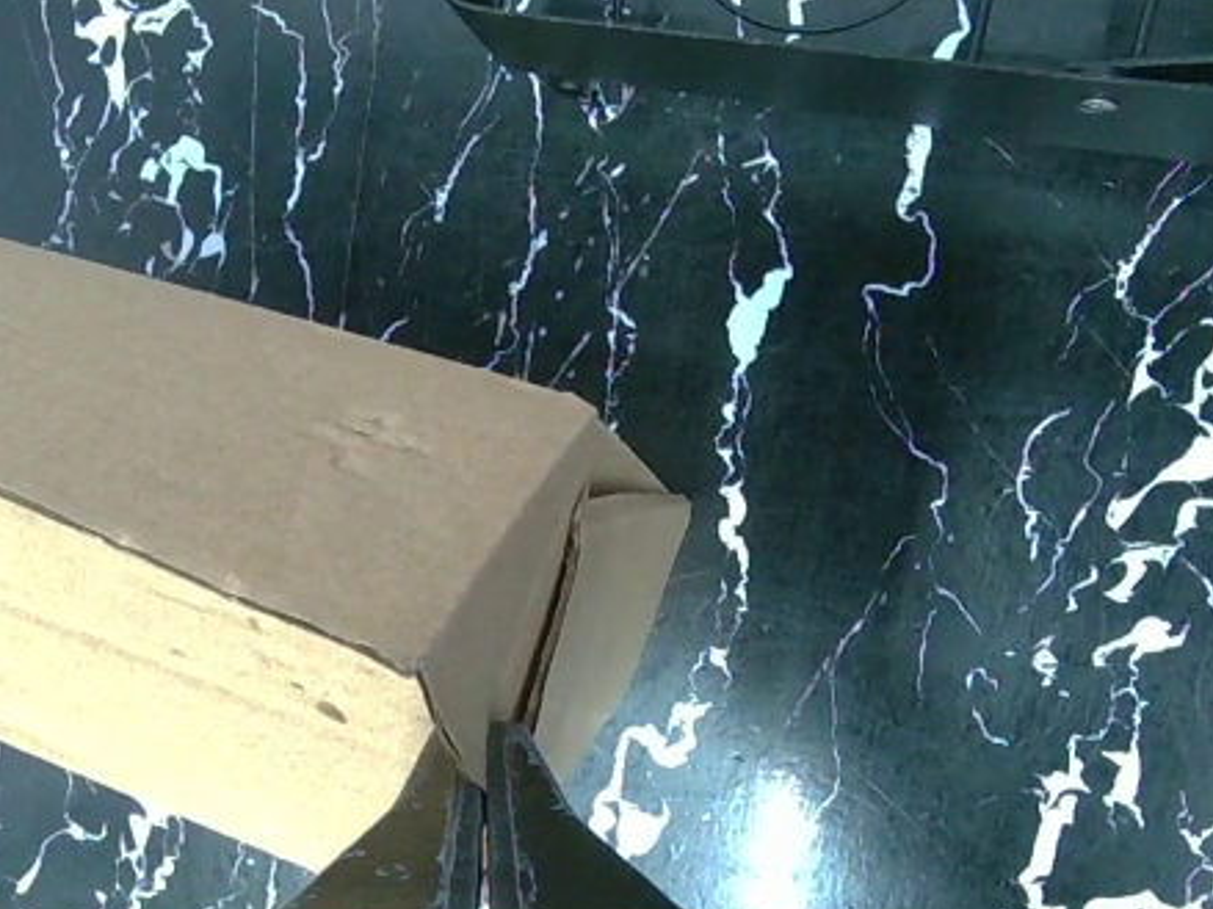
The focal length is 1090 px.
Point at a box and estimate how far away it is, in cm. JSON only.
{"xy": [98, 479], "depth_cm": 14.0}
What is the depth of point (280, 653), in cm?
13.4
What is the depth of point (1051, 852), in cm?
30.0
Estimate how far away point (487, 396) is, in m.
0.147
